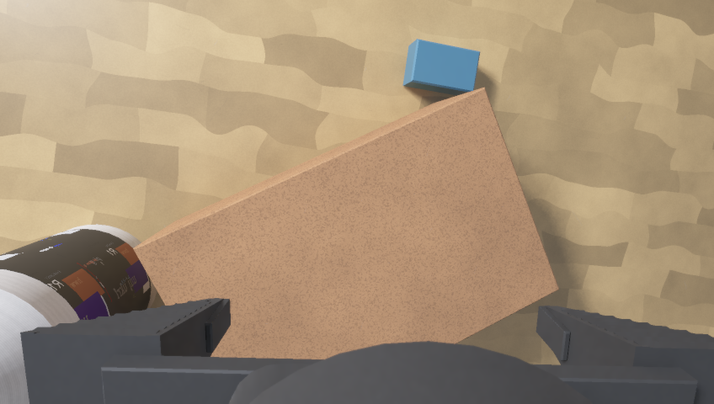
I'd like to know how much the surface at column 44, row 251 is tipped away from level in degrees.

roughly 90 deg

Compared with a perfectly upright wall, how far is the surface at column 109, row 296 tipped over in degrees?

roughly 0 deg

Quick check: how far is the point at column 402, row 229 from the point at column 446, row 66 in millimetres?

roughly 113 millimetres

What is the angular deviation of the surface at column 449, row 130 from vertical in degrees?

roughly 90 deg

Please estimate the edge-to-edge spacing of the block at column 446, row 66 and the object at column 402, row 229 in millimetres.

roughly 8 millimetres

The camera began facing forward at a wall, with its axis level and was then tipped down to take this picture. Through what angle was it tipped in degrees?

roughly 78 deg

